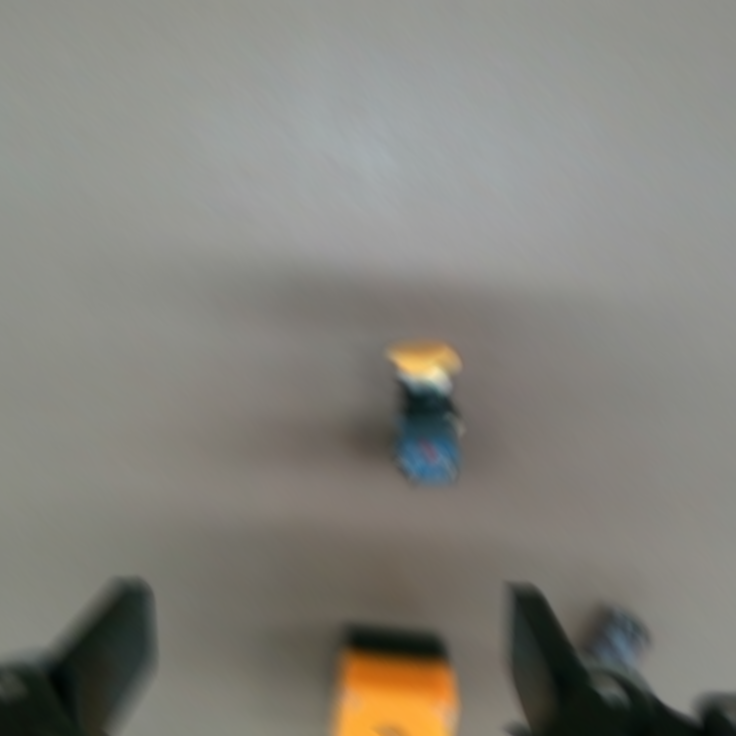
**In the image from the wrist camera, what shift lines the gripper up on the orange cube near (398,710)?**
Needs 27 mm right and 174 mm down to point at the orange cube near (398,710).

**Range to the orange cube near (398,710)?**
I'd estimate 384 mm.

